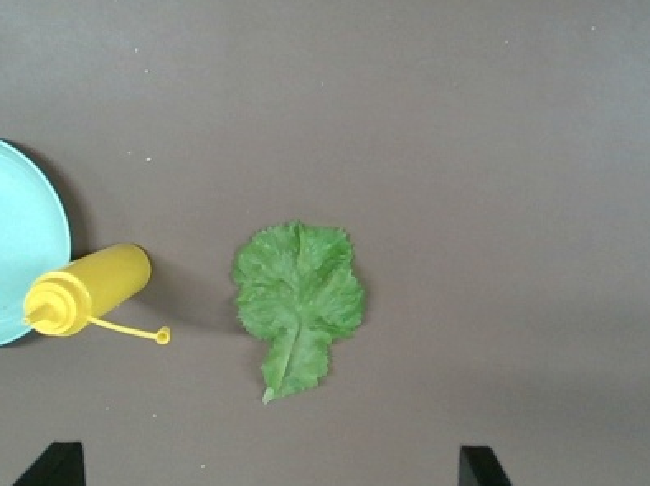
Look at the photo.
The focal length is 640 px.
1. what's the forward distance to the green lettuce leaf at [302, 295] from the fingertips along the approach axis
Approximately 40.3 cm.
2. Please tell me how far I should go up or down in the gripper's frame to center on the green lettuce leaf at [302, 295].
Down 4.7 cm.
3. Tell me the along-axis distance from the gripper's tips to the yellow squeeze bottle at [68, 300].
27.5 cm.
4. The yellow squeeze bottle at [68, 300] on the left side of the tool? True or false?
True
